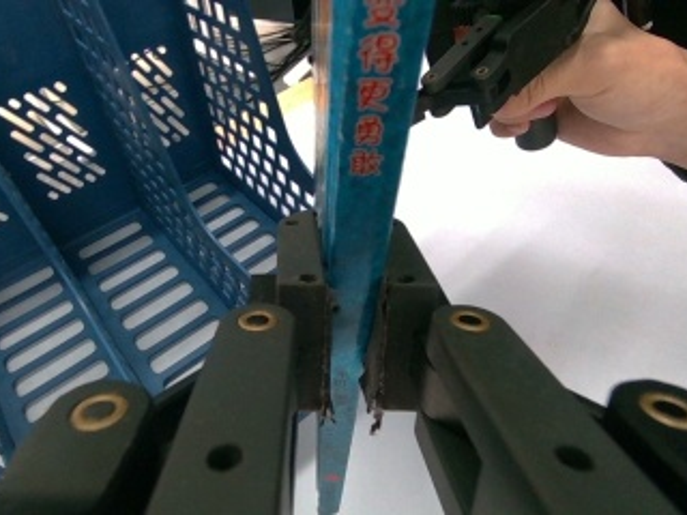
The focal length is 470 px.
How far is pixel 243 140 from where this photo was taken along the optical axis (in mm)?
378

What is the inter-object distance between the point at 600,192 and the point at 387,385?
41.5 centimetres

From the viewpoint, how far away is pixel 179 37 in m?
0.363

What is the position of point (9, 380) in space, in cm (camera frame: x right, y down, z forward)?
(-23.8, 8.8, 31.3)

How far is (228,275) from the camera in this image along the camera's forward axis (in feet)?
0.969

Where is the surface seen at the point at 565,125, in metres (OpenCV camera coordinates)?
(0.135, -0.081, 0.296)

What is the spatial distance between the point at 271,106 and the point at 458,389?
0.909 ft

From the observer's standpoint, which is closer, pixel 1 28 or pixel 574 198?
pixel 1 28

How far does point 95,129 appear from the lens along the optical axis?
0.358 metres

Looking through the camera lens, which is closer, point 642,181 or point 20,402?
point 20,402

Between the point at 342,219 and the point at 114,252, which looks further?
the point at 114,252

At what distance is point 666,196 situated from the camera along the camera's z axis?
43.2cm

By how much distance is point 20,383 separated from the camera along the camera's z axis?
1.032 ft

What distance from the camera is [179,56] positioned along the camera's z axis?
37.2 centimetres

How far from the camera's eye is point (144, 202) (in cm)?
40.9

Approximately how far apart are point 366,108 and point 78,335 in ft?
1.137

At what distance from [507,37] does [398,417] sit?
221 millimetres

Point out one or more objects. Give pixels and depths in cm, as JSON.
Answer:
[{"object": "book", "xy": [368, 129], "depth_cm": 7.1}]
